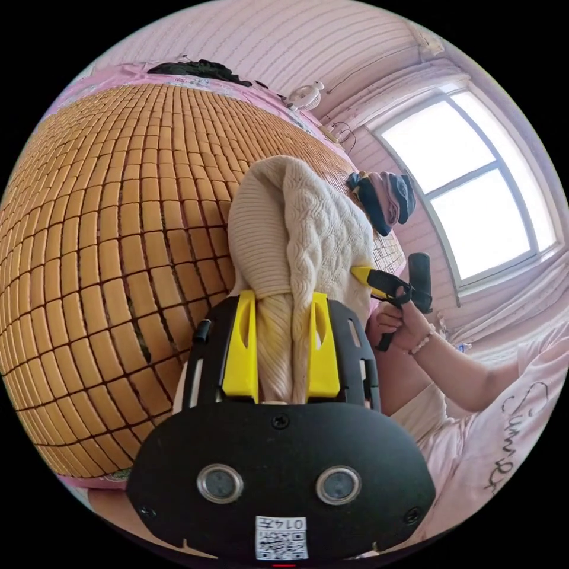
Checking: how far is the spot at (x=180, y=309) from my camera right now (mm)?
About 128 mm
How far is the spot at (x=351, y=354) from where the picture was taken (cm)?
About 7.5 cm
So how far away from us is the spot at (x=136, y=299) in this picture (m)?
About 0.105 m
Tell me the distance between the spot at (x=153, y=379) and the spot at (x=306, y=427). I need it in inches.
About 5.0 in
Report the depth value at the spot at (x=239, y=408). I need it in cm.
About 4.8 cm
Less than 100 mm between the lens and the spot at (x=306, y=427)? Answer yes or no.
Yes
